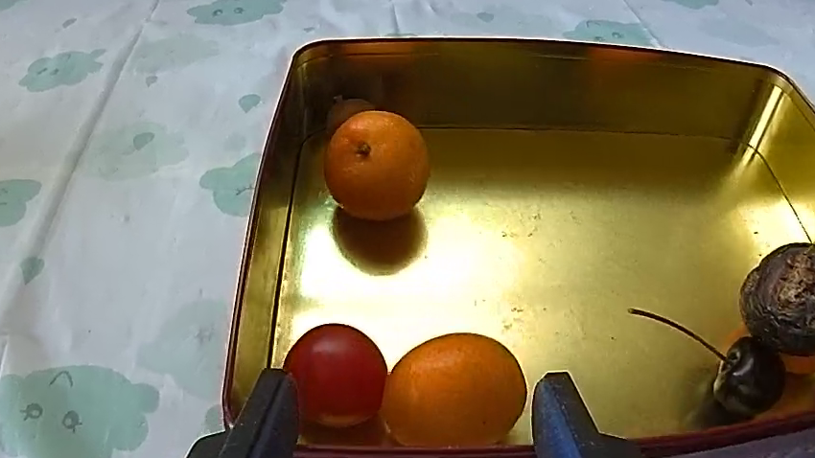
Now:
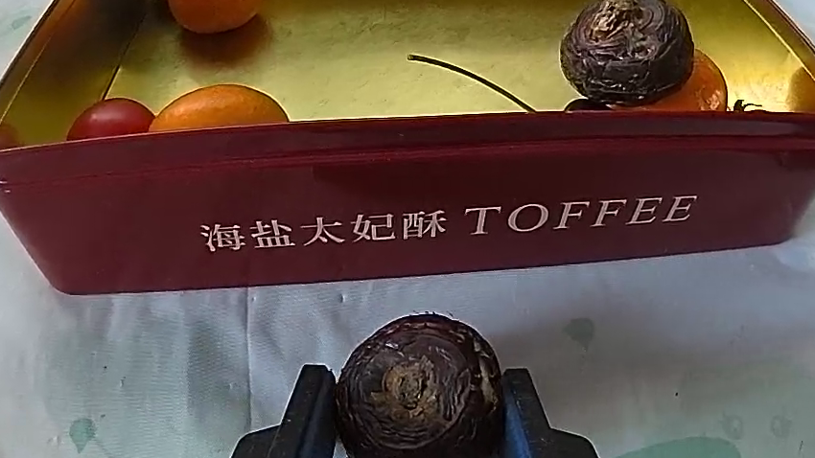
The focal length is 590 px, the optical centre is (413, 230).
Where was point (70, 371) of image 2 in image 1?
out of view
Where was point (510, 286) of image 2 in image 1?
out of view
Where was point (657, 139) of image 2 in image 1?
out of view
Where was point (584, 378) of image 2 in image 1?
out of view
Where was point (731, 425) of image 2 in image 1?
out of view
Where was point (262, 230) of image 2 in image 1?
out of view
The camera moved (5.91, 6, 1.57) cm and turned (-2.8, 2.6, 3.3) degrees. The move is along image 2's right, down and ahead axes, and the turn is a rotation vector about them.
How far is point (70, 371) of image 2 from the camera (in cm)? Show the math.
Match in image 1: out of view, so can't triangulate
Estimated depth ~ 12.9 cm
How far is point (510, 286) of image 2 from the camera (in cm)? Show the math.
Match in image 1: out of view, so can't triangulate
Estimated depth ~ 14.9 cm
